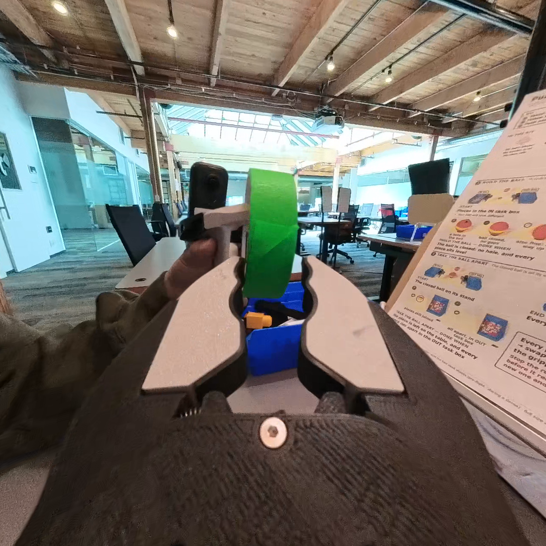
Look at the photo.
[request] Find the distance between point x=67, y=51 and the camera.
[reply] 358.5 cm
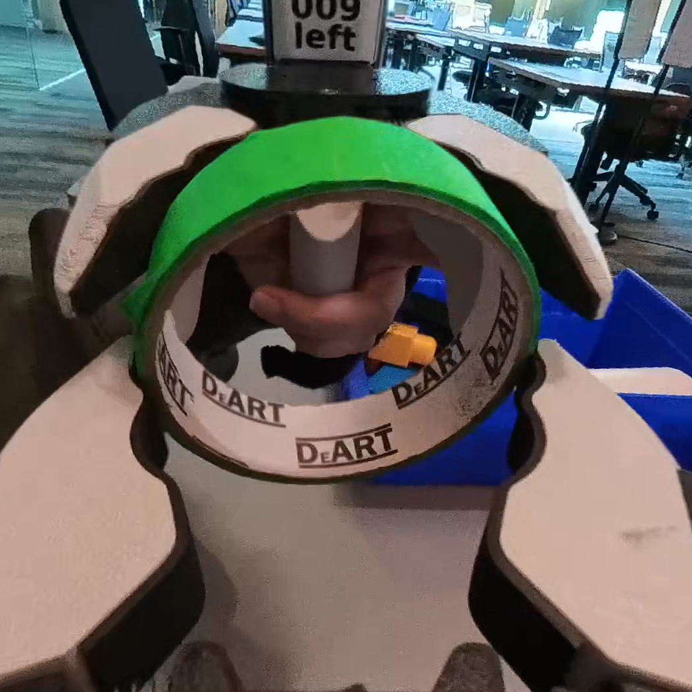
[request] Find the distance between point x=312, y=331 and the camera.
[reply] 19.6 cm
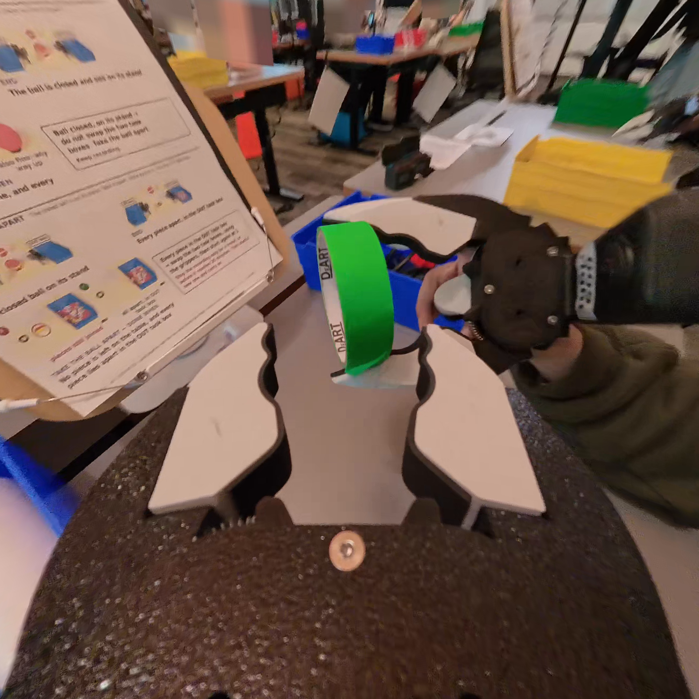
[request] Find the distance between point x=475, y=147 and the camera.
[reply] 100.3 cm
